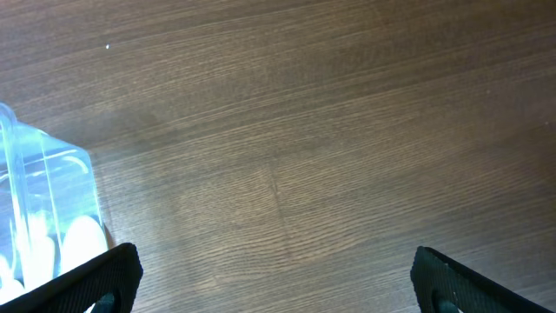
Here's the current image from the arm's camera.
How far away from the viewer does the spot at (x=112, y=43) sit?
308 millimeters
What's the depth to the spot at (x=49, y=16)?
314 millimeters
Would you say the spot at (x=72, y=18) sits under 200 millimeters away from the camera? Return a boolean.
False
